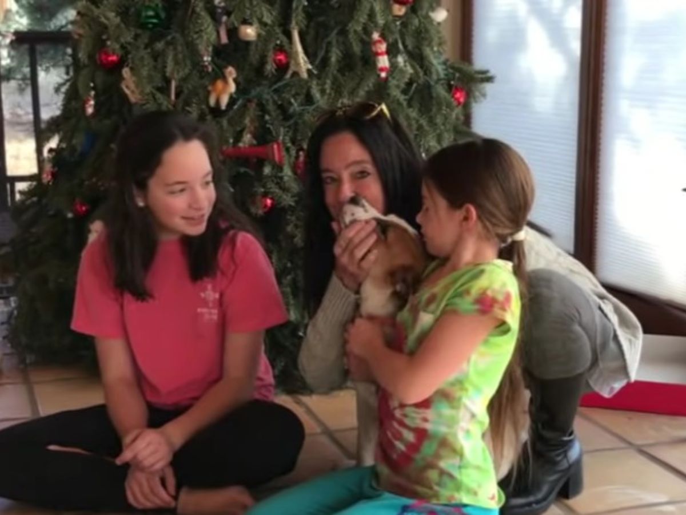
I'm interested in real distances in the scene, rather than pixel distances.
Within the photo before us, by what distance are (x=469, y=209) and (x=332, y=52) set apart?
116 cm

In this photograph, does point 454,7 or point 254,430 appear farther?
point 454,7

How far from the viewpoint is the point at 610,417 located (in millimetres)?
2410

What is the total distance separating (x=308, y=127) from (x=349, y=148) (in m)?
0.80

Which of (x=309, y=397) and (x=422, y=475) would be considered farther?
(x=309, y=397)

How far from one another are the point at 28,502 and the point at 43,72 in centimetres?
253

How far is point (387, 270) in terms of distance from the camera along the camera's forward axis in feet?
5.27

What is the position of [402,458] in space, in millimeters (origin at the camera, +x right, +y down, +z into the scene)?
(95, 323, 1525)

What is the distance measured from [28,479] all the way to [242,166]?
39.9 inches

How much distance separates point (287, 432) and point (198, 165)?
22.4 inches

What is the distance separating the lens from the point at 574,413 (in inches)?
73.5

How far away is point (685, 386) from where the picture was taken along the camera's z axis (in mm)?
2375

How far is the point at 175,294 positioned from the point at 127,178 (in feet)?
0.81

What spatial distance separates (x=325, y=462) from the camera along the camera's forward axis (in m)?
2.15

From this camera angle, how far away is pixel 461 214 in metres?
1.47

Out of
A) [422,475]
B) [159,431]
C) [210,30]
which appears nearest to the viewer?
[422,475]

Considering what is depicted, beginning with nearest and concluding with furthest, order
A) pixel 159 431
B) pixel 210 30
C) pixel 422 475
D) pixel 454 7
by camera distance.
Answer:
1. pixel 422 475
2. pixel 159 431
3. pixel 210 30
4. pixel 454 7

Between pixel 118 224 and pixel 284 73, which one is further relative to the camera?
pixel 284 73

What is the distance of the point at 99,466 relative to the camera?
1.86 meters

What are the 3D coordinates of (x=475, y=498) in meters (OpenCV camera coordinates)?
(0.21, 0.37, 1.47)

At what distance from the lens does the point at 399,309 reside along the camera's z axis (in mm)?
1608

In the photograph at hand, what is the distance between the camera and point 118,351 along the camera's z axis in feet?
6.19

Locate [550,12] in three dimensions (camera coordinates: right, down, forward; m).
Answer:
(0.72, -0.85, 3.27)
